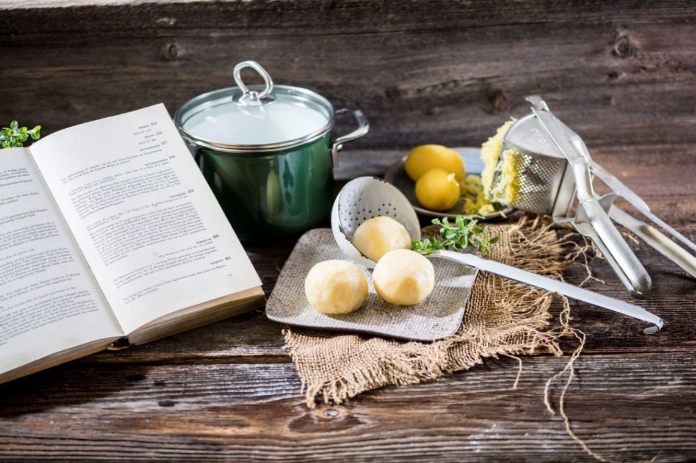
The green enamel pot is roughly 18.0 cm across.
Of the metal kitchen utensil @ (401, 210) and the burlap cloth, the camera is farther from the metal kitchen utensil.
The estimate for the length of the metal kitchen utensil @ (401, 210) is 35.9 cm.
